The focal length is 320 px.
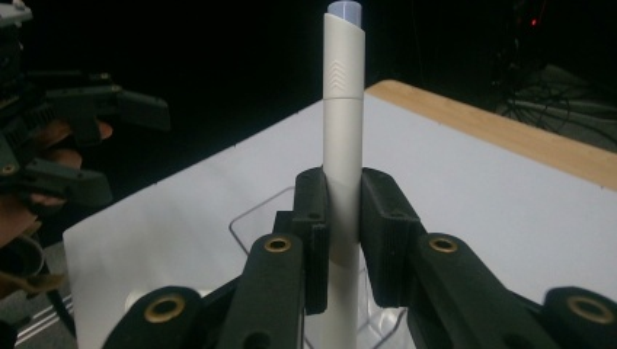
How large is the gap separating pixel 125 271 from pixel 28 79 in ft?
0.671

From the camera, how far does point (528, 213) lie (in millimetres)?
319

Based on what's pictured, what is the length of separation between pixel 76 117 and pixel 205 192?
19.5cm

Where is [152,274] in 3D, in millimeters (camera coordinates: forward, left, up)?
(331, 164, -104)

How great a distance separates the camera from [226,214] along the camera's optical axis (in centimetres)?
38.3

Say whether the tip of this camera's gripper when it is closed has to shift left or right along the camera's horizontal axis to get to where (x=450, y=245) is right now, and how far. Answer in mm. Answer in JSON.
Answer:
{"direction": "right", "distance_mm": 22}

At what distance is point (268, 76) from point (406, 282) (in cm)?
115.6

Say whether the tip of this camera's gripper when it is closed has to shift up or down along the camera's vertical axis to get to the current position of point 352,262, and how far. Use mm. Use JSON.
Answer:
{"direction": "down", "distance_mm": 19}

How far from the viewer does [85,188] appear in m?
0.179

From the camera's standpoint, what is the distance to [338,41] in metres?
0.080

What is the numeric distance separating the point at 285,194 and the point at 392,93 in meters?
0.413

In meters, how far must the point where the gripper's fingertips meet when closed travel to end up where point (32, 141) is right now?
0.245

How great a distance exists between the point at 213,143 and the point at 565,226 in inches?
38.92

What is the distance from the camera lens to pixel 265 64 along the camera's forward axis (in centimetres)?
112.3

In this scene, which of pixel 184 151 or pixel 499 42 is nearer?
pixel 184 151

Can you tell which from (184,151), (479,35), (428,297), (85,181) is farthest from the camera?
(479,35)

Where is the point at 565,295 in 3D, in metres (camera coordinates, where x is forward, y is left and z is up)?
(0.054, -0.045, -0.021)

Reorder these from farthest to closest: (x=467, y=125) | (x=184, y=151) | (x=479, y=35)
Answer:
(x=479, y=35) → (x=184, y=151) → (x=467, y=125)

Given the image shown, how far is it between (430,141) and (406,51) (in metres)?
1.135

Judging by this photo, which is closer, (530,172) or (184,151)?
(530,172)

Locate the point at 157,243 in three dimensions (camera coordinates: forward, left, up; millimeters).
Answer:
(362, 173, -79)

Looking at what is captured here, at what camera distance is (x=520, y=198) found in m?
0.336

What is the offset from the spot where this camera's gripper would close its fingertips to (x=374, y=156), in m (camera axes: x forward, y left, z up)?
(0.316, -0.082, 0.034)

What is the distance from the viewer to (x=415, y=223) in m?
0.073

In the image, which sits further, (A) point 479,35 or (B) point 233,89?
(A) point 479,35

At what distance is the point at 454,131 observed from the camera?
44.1 centimetres

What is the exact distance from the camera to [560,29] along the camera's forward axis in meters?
1.531
